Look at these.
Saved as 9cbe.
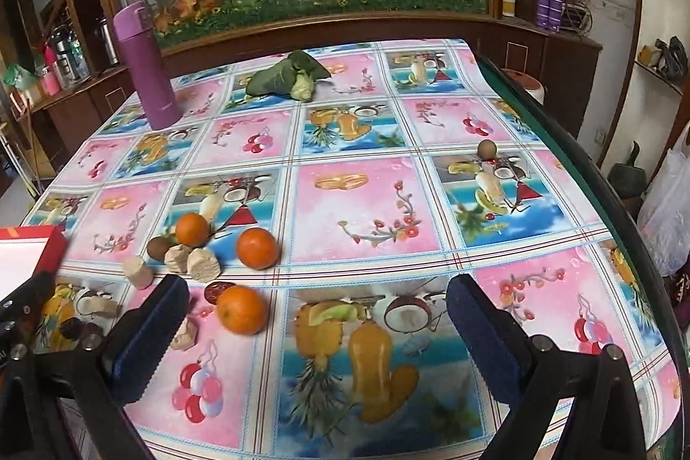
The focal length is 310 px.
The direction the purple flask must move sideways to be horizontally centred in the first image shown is right.
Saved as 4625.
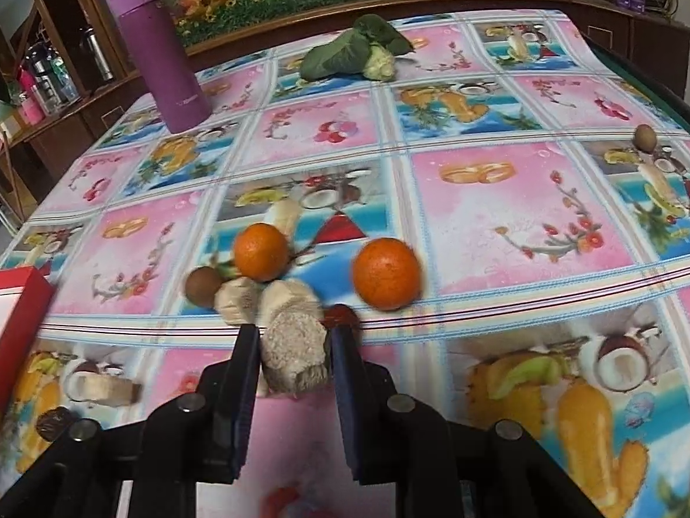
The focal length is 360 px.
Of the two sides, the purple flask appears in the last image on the left.
